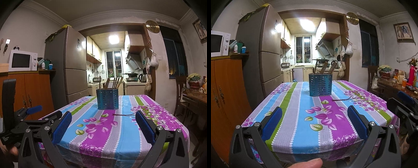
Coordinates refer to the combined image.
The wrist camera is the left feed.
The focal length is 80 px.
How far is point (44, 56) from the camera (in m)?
1.078
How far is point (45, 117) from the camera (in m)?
0.111
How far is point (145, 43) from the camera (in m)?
1.371
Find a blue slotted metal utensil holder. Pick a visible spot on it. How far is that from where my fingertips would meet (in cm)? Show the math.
Where the fingertips would meet: pixel (103, 109), depth ≈ 12.9 cm
Blue slotted metal utensil holder: pixel (107, 98), depth ≈ 51.4 cm
Ahead = object depth - fingertip depth = 51.4 - 12.9 = 38.5 cm
Right of the fingertips ≈ 2.8 cm
Down from the fingertips ≈ 3.3 cm
Straight-line distance = √(ahead² + right² + down²) = √(38.5² + 2.8² + 3.3²) = 38.7 cm
